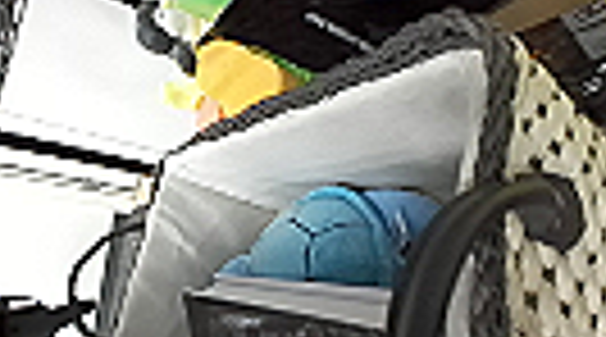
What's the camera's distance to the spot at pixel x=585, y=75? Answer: 46.2 cm
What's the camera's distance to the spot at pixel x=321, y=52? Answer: 34.6 cm
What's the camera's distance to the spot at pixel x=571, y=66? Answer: 48.0 cm
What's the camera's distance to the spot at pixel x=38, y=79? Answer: 122.0 cm
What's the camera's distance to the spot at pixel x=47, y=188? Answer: 270.0 cm
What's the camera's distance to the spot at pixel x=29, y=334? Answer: 38.2 cm
